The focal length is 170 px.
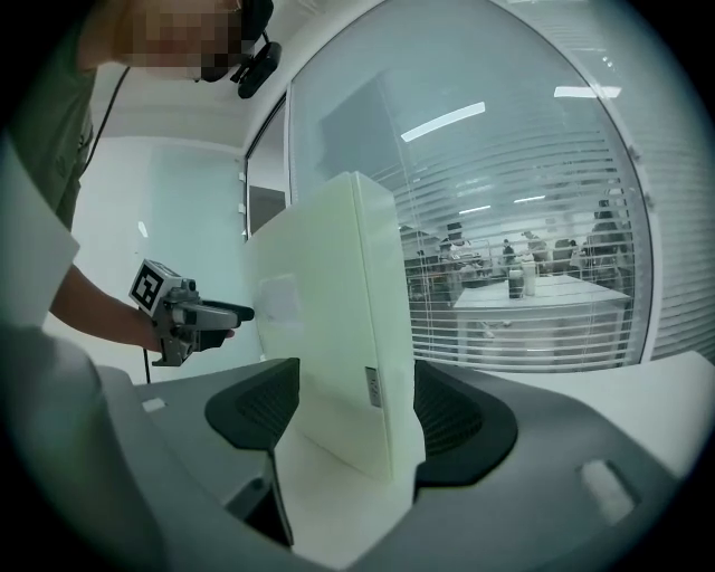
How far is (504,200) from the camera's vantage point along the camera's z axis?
0.25m

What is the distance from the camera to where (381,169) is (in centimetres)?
41.3

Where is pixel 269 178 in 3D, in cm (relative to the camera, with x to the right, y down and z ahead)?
(-87.8, -101.6, 139.9)

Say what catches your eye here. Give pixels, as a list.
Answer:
- box (325, 336)

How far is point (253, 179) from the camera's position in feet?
3.82

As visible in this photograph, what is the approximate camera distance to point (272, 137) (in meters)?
1.05

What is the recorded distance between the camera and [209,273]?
0.98 m

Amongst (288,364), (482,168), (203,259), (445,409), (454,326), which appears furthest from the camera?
(203,259)

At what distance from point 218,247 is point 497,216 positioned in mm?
1516

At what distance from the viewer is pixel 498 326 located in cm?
28.7

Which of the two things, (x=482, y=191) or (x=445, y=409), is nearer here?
(x=445, y=409)

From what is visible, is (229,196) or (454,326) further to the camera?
(229,196)

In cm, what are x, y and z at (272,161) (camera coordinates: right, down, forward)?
(-83.3, -115.1, 131.4)

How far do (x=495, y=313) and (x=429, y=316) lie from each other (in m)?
0.15

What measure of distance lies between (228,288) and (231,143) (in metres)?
1.24

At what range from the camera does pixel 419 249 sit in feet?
1.28

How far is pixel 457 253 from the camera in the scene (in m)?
0.33

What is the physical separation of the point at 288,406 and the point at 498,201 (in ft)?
1.40
